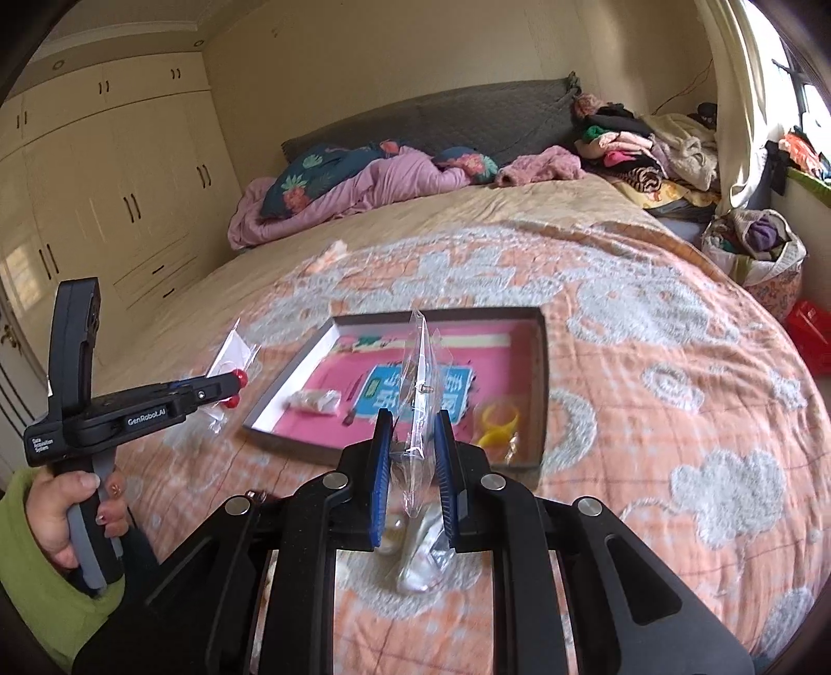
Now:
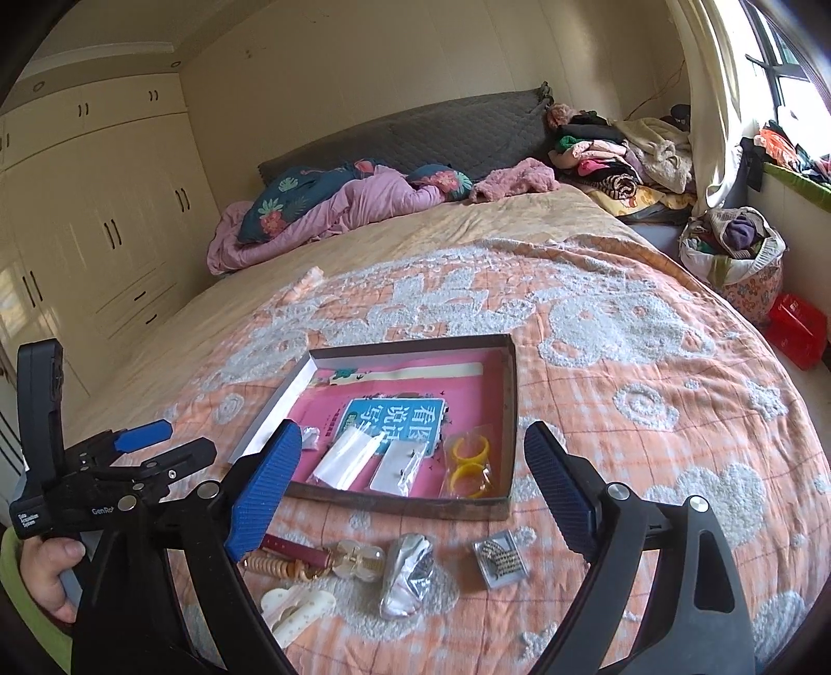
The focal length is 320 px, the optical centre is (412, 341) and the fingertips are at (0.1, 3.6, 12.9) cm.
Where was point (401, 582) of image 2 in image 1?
[423, 554]
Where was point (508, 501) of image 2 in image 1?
[539, 469]
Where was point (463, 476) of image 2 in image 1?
[488, 443]
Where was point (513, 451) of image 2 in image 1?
[544, 421]
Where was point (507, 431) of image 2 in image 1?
[536, 401]
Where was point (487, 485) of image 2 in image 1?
[515, 454]
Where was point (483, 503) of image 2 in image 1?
[514, 470]
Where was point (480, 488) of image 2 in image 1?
[507, 456]
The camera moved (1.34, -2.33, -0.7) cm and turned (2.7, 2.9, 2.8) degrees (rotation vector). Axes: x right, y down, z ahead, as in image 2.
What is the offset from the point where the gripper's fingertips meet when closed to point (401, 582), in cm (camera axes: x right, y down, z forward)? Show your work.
In image 1: (423, 554)
Lens distortion: too large to triangulate
Depth by eye: about 18.6 cm
Right of the camera: about -0.8 cm
Down from the camera: about 17.8 cm
From the fingertips = (right, down, depth) - fingertips = (-0.8, 17.8, 18.6) - (0.1, 3.6, 12.9) = (-0.9, 14.2, 5.7) cm
Between the fingers? no
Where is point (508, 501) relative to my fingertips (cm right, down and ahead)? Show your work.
In image 1: (539, 469)
Lens distortion: too large to triangulate
Depth by eye: about 20.8 cm
Right of the camera: about 7.1 cm
Down from the camera: about 11.9 cm
From the fingertips = (right, down, depth) - fingertips = (7.1, 11.9, 20.8) - (0.1, 3.6, 12.9) = (7.0, 8.3, 7.9) cm
Between the fingers? no
